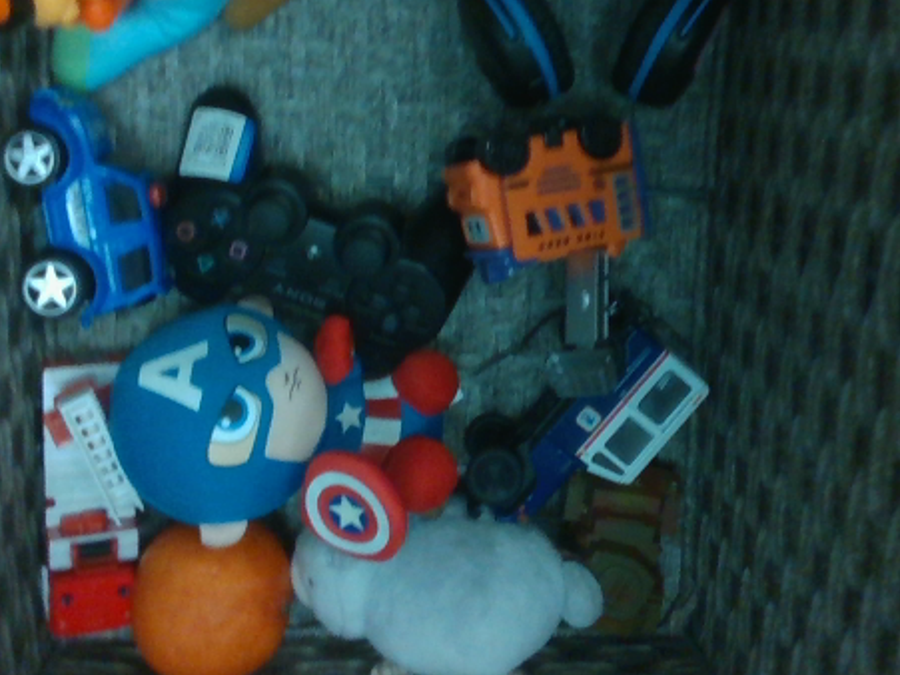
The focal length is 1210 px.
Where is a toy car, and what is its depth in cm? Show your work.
Pixel: (102, 264)
Edge pixels: (70, 95), (103, 312)
Span in pixels = √((103 - 70)² + (312 - 95)²) = 219 px
Physical span ≈ 10.3 cm
Depth = focal length × physical span / span in pixels = 1210 × 10.3 / 219 = 56.9 cm
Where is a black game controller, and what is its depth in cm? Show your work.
Pixel: (372, 264)
Edge pixels: (175, 186), (455, 302)
Span in pixels = √((455 - 175)² + (302 - 186)²) = 303 px
Physical span ≈ 14.5 cm
Depth = focal length × physical span / span in pixels = 1210 × 14.5 / 303 = 57.9 cm
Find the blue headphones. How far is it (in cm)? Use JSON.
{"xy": [505, 14], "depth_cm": 54.0}
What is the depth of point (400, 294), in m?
0.579
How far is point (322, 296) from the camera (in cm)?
58.8
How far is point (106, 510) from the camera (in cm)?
61.1
